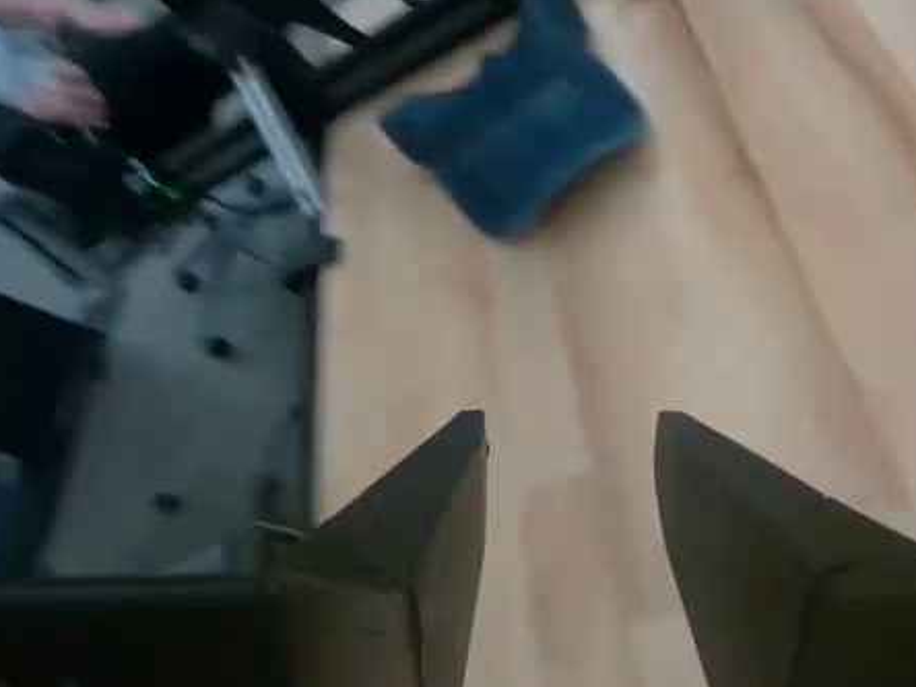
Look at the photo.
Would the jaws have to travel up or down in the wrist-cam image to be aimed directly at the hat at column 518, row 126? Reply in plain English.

Up, in the camera frame.

